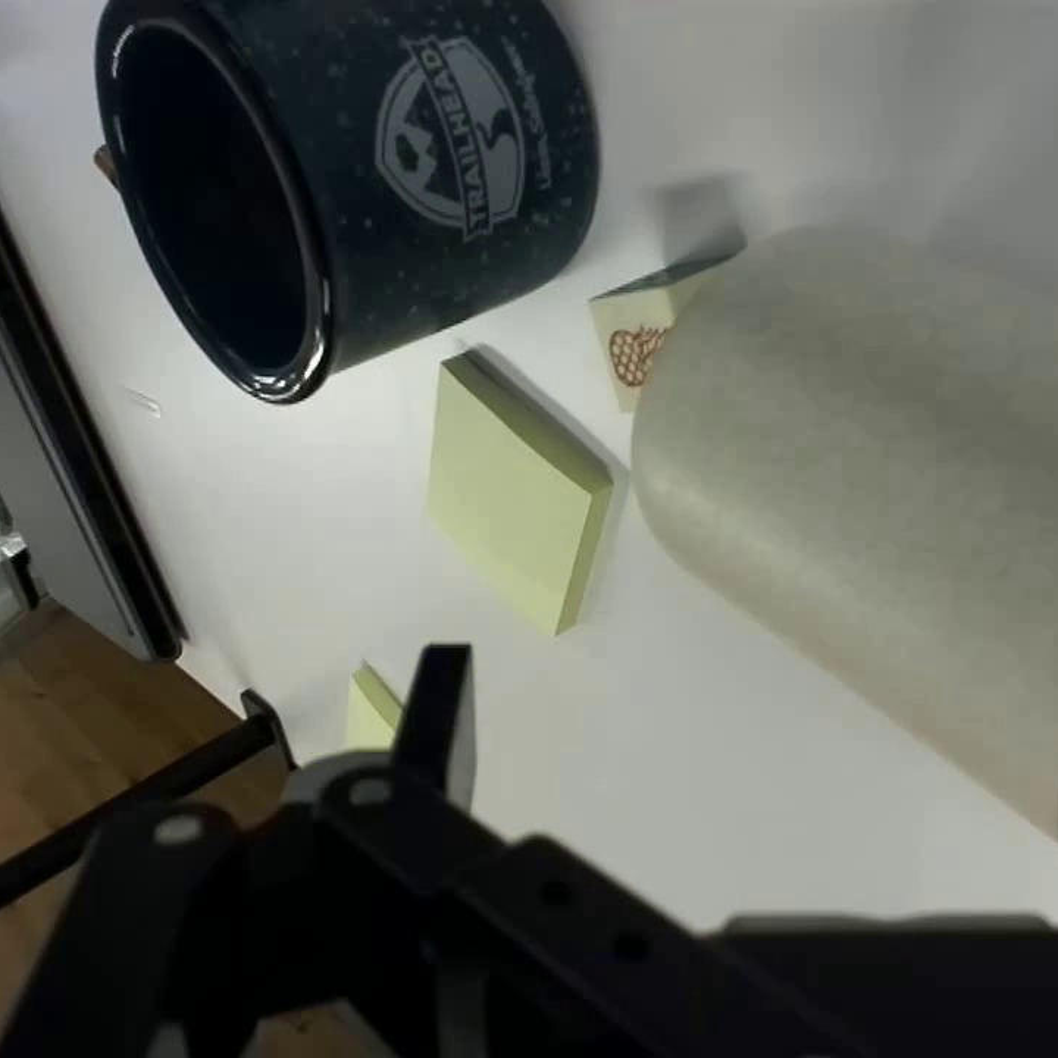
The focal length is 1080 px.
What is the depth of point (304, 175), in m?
0.235
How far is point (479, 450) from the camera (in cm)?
38.3
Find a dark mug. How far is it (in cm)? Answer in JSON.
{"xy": [354, 137], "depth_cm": 24.2}
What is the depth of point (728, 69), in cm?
24.4
